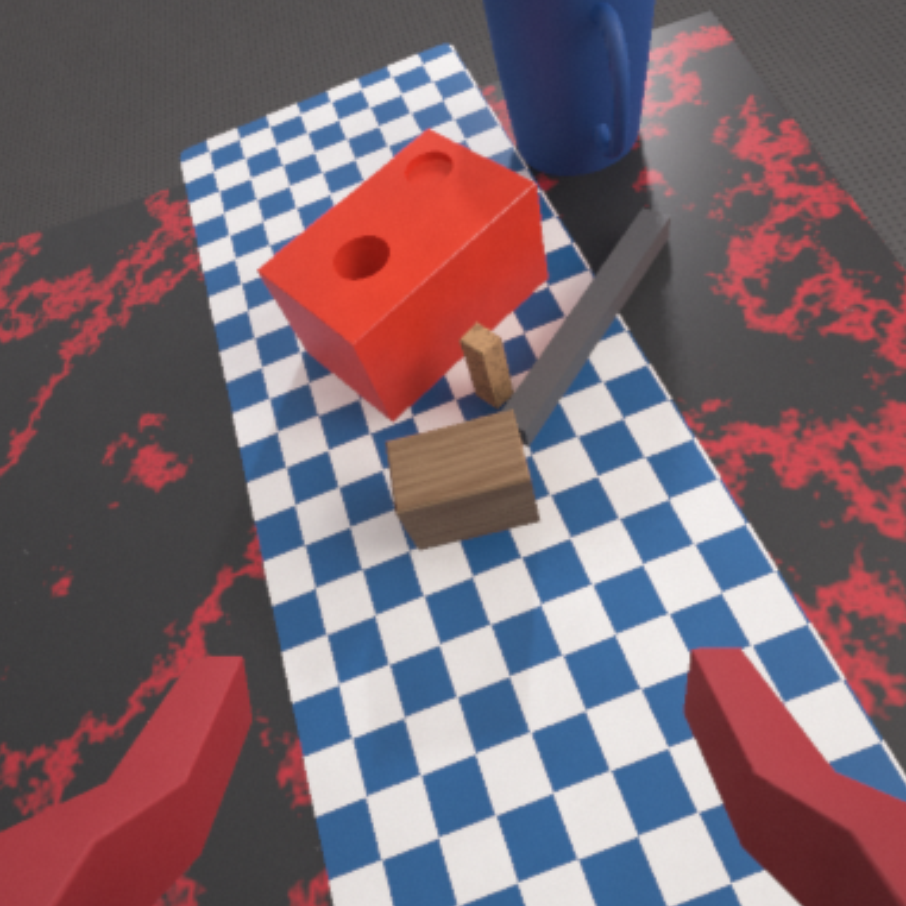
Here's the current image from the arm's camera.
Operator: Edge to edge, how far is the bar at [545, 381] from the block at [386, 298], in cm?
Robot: 3 centimetres
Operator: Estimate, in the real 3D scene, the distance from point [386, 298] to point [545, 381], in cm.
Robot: 9 centimetres
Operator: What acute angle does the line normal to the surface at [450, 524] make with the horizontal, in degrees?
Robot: 0°
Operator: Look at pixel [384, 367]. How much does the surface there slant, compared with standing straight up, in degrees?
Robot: 0°
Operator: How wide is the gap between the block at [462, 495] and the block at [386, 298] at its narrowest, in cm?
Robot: 4 centimetres
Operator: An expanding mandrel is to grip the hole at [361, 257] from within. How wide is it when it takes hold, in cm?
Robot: 3 centimetres
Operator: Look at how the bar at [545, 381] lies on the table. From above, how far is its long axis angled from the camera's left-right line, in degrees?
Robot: 56°
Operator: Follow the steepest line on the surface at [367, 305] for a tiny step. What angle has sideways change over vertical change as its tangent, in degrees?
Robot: 90°
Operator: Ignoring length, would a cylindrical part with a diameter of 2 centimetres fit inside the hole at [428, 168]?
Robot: Yes
